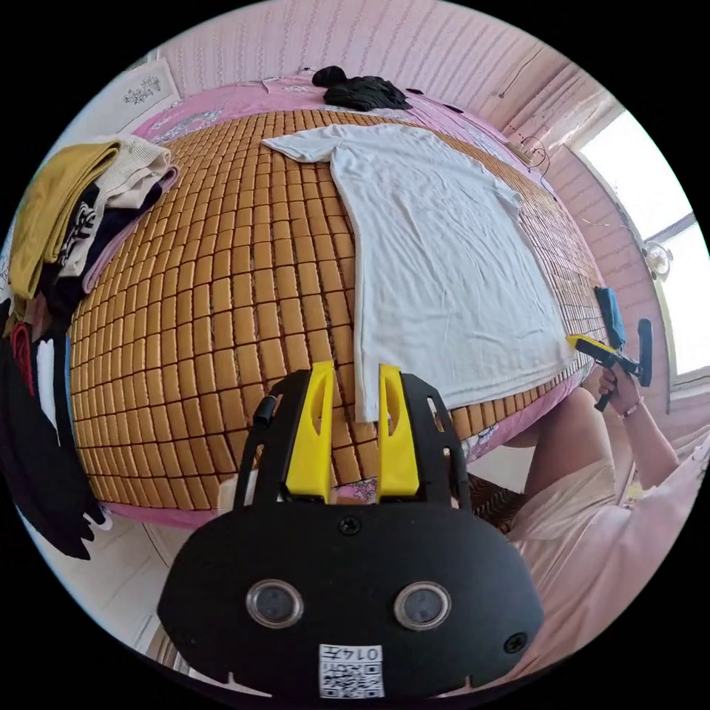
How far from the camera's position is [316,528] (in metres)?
0.044

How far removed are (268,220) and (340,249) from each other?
0.105 meters

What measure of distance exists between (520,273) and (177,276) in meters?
0.536

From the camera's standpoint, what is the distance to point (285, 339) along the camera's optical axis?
0.195 meters

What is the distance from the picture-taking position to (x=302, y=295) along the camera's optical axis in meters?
0.205

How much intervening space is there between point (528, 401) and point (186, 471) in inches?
17.95

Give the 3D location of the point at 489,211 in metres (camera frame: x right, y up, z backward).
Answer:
(0.284, 0.321, -0.320)

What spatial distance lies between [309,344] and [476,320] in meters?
0.215

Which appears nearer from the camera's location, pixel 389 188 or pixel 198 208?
pixel 198 208

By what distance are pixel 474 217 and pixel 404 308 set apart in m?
0.281

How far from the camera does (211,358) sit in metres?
0.174

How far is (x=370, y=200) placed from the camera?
246 mm

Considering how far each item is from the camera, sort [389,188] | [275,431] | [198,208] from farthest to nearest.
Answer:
[389,188], [198,208], [275,431]

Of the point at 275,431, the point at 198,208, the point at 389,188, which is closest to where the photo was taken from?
the point at 275,431

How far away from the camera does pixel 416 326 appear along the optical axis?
0.225m

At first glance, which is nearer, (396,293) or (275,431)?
(275,431)

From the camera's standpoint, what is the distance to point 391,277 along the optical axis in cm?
22.8

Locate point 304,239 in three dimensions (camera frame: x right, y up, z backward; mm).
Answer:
(-61, 142, -213)

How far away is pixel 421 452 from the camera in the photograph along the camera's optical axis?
71mm

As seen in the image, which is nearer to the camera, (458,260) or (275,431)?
(275,431)

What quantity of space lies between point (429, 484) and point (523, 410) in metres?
0.300

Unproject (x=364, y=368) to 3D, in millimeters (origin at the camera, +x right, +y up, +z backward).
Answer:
(7, -6, -202)

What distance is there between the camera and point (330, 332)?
8.14 inches
